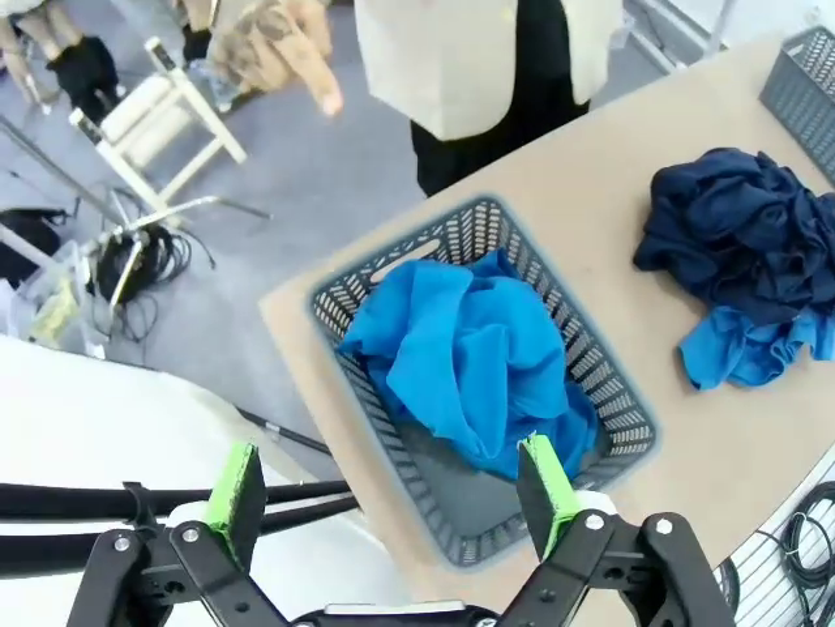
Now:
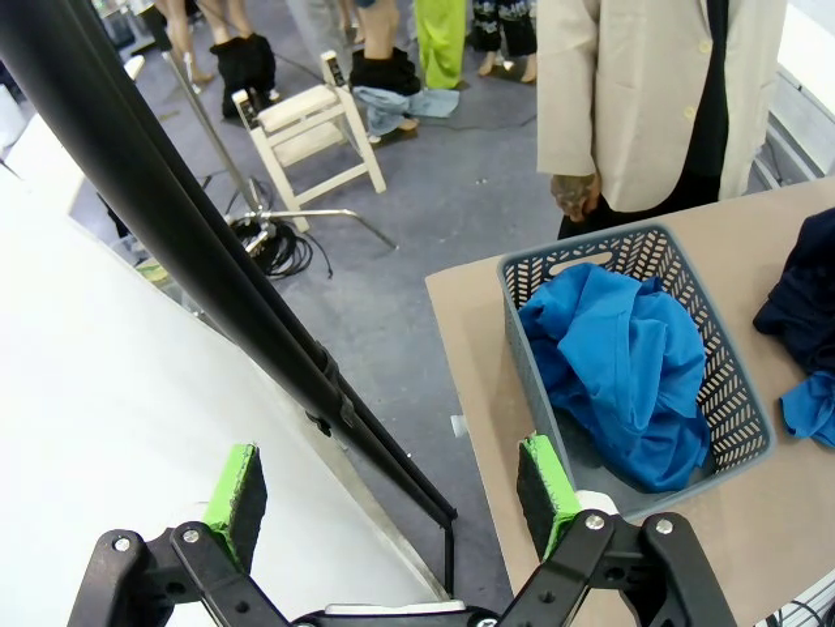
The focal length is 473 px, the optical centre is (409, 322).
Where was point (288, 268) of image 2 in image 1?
[172, 270]
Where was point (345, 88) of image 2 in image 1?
[177, 70]
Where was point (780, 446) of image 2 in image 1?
[688, 399]
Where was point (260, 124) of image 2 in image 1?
[103, 137]
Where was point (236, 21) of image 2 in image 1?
[64, 30]
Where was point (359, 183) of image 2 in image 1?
[219, 158]
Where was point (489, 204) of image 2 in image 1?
[354, 144]
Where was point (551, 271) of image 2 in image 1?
[373, 279]
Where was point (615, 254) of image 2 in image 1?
[442, 239]
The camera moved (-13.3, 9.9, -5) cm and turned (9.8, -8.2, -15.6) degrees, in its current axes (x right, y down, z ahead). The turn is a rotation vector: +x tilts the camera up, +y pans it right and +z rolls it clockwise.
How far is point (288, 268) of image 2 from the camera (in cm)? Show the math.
Same point in image 1: (172, 270)
Lens distortion: too large to triangulate
Estimated depth: about 183.0 cm
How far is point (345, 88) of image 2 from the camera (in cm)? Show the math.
Same point in image 1: (177, 70)
Lens distortion: too large to triangulate
Estimated depth: about 168.6 cm
